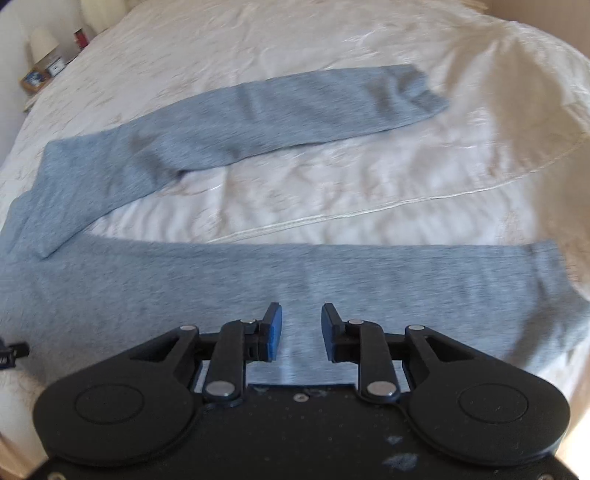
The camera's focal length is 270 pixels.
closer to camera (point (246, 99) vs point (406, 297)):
point (406, 297)
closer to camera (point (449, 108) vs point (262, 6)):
point (449, 108)
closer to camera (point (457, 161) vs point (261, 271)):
point (261, 271)
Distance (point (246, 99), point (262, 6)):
53.0 centimeters
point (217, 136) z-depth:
28.0 centimeters
